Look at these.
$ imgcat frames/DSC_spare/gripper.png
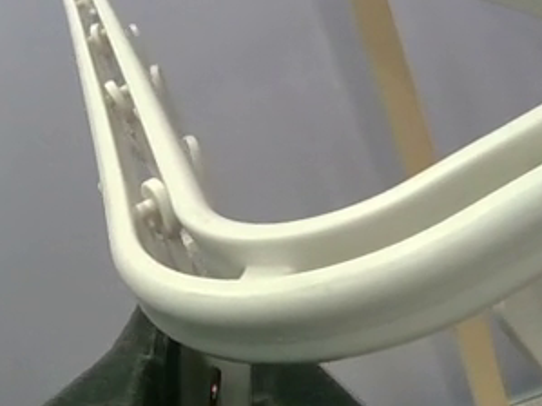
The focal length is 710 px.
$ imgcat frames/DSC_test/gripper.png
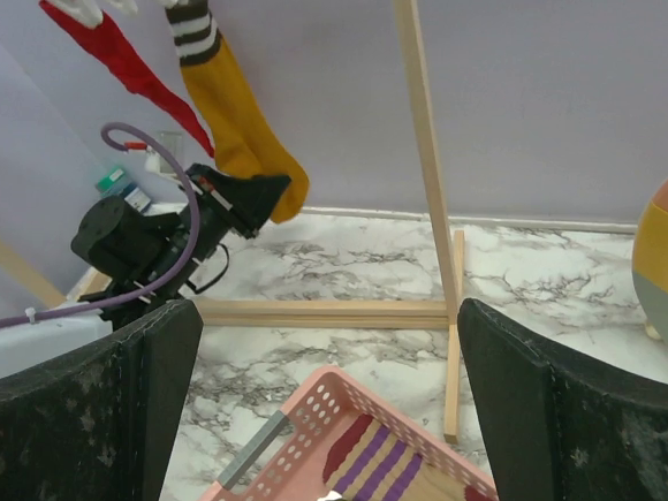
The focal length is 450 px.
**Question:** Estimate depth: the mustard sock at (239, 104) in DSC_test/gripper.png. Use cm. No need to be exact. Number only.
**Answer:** 49

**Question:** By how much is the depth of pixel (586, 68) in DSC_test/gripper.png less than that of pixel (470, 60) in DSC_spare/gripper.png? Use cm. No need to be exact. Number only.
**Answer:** 19

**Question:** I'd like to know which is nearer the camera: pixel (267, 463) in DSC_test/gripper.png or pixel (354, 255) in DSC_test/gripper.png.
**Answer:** pixel (267, 463) in DSC_test/gripper.png

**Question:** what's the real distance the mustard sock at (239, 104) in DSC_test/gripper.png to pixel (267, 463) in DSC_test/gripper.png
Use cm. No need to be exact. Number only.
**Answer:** 37

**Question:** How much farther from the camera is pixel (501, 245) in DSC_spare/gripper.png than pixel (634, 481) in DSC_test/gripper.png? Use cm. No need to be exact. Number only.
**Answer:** 2

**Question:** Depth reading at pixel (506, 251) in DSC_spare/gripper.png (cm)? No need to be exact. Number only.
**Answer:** 8

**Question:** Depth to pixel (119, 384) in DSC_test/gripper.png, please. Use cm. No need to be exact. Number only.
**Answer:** 10

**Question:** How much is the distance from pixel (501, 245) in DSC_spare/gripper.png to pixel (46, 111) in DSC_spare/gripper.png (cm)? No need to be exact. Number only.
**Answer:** 57

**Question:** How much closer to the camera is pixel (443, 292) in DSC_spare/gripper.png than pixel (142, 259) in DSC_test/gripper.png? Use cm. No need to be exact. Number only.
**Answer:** 38

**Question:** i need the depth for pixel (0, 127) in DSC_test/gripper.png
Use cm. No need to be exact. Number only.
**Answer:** 72

